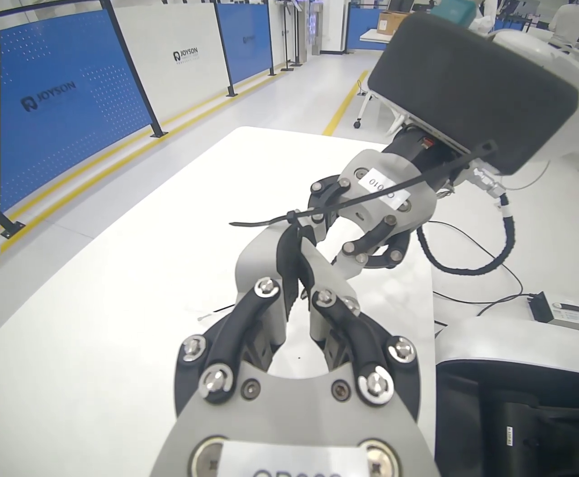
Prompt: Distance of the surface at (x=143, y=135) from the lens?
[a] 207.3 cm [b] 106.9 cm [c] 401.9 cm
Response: [a]

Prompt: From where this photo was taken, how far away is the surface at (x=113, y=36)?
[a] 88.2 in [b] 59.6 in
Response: [b]

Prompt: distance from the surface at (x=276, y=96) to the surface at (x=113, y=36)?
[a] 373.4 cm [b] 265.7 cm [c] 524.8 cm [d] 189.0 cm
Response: [d]

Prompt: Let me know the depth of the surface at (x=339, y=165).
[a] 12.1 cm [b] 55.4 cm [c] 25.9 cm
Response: [b]

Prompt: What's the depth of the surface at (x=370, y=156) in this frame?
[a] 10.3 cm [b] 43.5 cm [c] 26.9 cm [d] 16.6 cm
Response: [d]

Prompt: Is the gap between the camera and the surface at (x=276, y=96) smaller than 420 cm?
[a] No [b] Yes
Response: [b]

